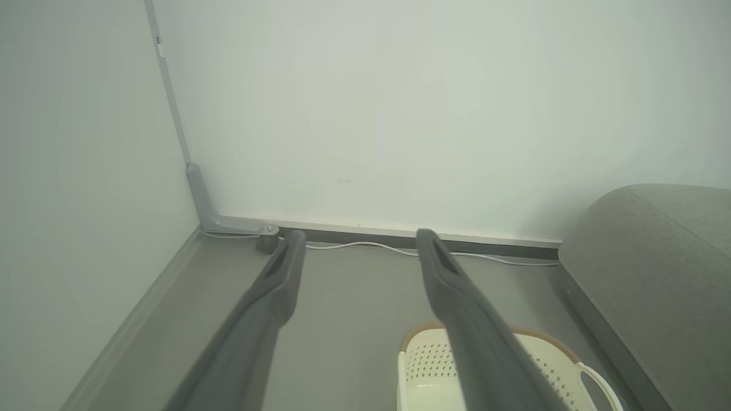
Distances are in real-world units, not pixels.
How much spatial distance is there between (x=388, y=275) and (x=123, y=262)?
0.58 meters

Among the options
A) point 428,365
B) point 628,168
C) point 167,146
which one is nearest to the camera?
point 428,365

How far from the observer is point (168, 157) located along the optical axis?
599 millimetres

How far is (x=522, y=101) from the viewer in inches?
23.99

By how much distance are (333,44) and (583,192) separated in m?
0.74

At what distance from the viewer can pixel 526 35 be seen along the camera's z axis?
1.760 ft

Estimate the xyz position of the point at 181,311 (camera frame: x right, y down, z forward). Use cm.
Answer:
(-41.8, 21.3, 61.4)

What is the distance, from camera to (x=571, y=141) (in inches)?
25.88

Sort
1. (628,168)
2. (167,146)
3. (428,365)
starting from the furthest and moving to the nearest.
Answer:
(628,168), (167,146), (428,365)

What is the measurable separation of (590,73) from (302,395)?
866mm

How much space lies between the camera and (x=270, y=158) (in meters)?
0.70

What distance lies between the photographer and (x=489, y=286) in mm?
754

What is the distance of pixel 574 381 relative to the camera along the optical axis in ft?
1.37

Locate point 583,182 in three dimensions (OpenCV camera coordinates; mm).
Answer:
(575, -91, 723)

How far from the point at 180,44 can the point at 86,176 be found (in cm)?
32.5

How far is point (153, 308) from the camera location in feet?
2.00

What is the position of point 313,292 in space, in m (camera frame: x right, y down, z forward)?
(-0.132, 0.187, 0.689)

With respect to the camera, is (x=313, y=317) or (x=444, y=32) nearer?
(x=444, y=32)

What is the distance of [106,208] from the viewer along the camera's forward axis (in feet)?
1.49

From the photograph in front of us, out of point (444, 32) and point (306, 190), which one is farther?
point (306, 190)

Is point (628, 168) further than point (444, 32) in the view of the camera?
Yes

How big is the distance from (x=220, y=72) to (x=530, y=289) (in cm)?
93.3

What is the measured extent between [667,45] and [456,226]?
59.7cm
